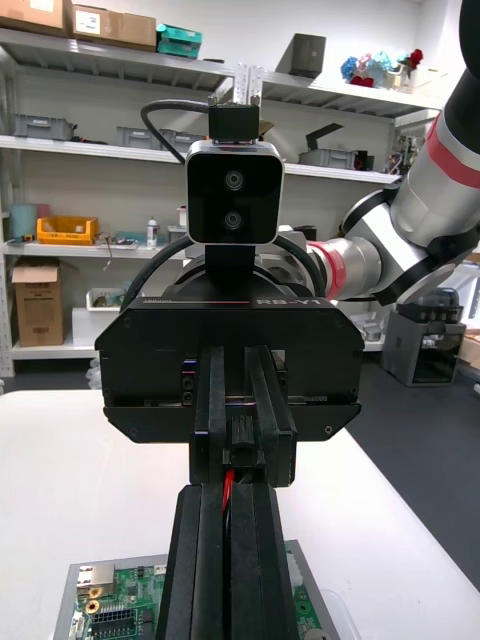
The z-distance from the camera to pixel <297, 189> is 3.081m.
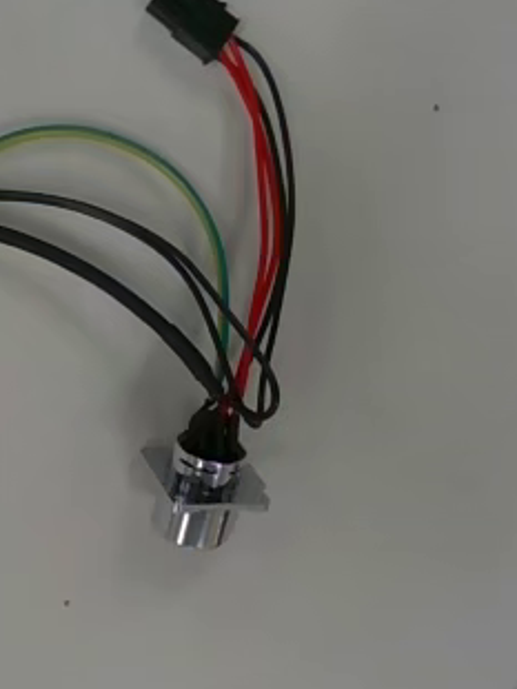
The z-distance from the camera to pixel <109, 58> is 0.252m.
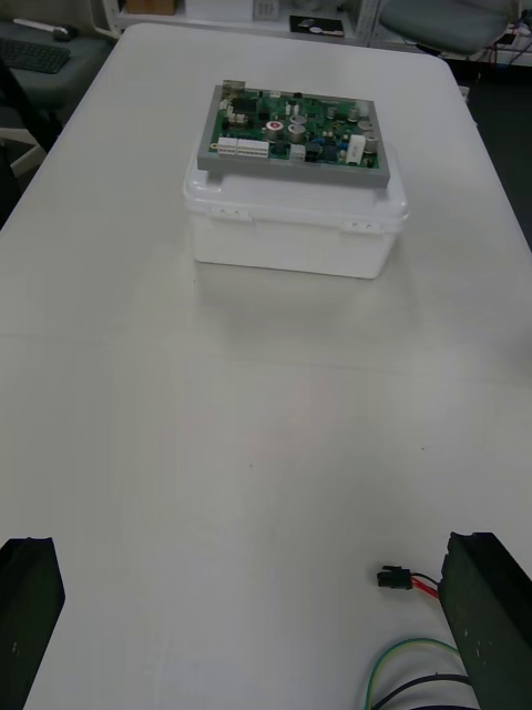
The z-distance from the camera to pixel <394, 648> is 0.326m.
